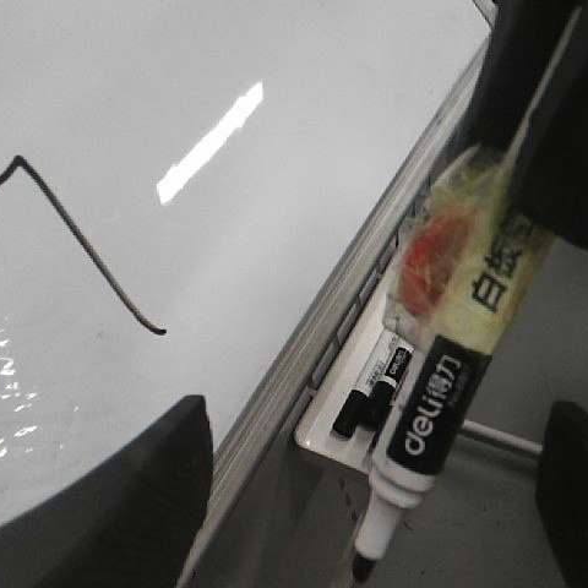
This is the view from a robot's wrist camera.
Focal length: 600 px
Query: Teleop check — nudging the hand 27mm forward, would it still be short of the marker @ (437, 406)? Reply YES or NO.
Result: NO
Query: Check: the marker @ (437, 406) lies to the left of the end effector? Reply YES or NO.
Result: NO
